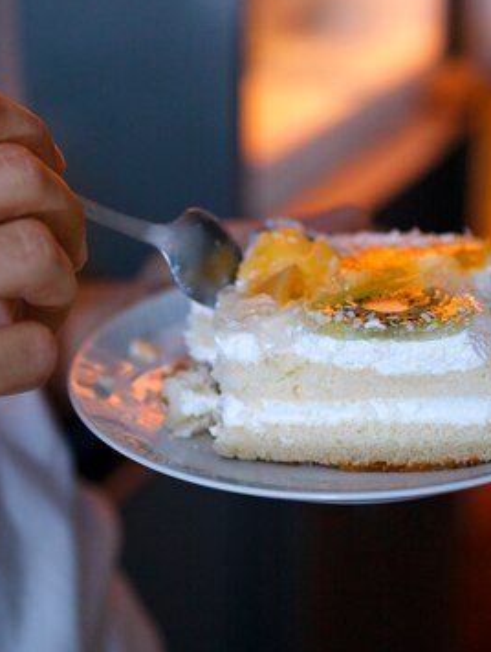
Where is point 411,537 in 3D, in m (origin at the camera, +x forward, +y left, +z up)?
(1.68, -0.23, -0.29)

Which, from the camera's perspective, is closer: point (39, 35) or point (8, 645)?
point (8, 645)

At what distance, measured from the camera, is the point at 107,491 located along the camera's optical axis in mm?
1119

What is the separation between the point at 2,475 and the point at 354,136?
3.36ft

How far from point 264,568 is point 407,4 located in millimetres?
1041

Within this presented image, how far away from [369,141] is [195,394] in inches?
46.8

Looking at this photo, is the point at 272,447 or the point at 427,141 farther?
the point at 427,141

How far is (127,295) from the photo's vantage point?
0.88 meters

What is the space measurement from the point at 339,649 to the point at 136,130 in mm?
673

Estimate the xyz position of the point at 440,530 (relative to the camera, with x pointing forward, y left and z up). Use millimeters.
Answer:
(1792, -283, -296)

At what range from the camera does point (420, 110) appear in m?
1.97

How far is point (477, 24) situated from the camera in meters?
2.18

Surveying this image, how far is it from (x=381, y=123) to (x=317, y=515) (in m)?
0.68

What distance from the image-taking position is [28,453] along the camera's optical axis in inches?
30.3

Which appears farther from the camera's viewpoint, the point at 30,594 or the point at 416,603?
the point at 416,603

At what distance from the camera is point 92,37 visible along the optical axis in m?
1.26

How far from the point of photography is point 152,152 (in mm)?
1269

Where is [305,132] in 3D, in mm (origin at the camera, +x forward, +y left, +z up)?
(1427, -70, 228)

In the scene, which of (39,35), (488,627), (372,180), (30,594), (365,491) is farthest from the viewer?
(488,627)

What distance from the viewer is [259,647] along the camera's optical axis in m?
1.40

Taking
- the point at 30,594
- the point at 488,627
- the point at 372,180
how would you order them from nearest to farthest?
1. the point at 30,594
2. the point at 372,180
3. the point at 488,627

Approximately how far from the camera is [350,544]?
1.48 metres

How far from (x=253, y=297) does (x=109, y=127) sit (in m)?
0.69
